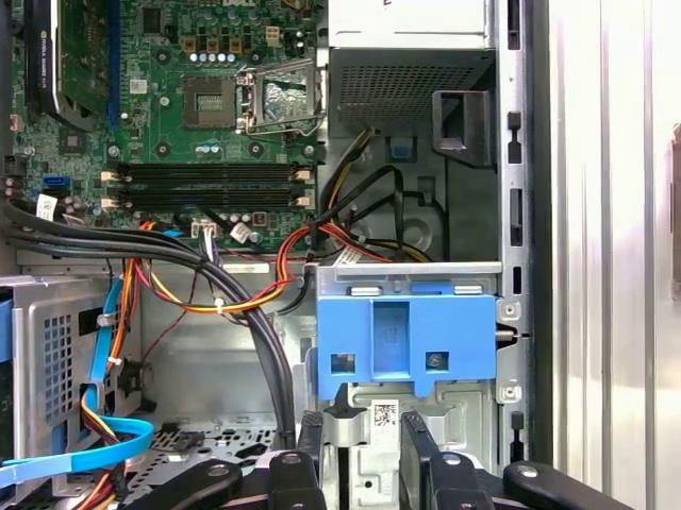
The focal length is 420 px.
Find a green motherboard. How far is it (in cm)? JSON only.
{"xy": [166, 73], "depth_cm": 33.7}
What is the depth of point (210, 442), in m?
0.324
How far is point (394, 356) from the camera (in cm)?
19.5
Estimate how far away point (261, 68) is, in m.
0.334
